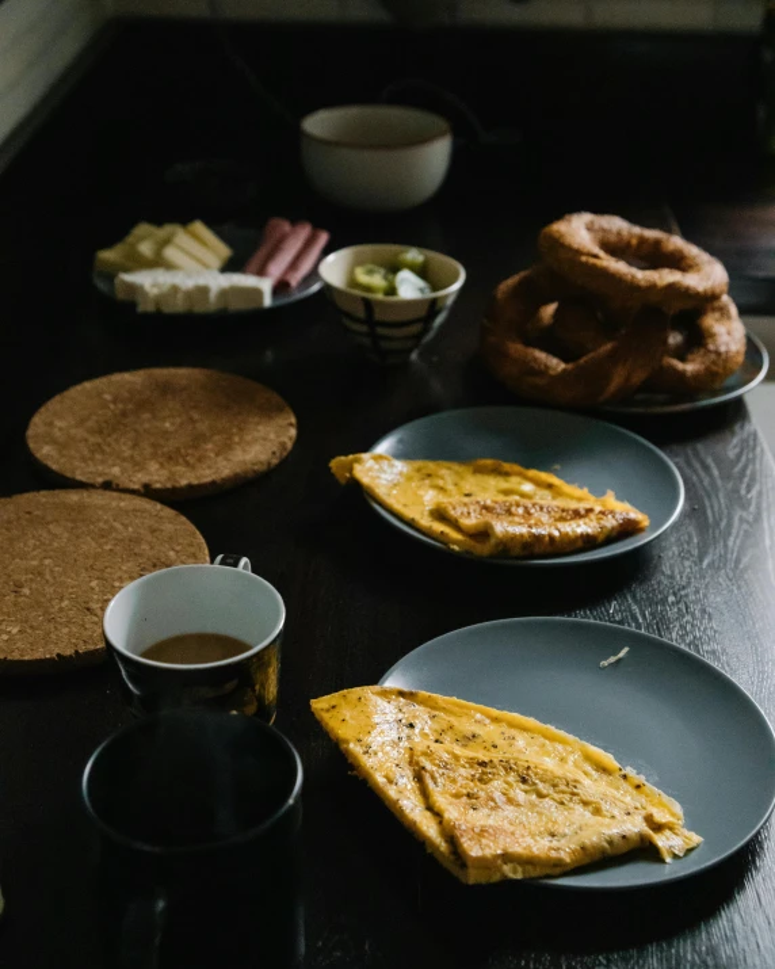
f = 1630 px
the round cork coaster at pixel [163, 433] tip-to-tip length: 174mm
required jaw opening for the white cup at pixel [199, 614]: 89mm
camera-nearest of the black plate with appetizers at pixel [236, 263] and the white cup at pixel [199, 614]: The white cup
the folded omelette at pixel [496, 786] breadth: 85mm
deeper object, the folded omelette at pixel [496, 786] vs the gray ceramic plate at pixel [548, 453]: The gray ceramic plate
object length the folded omelette at pixel [496, 786]: 194mm
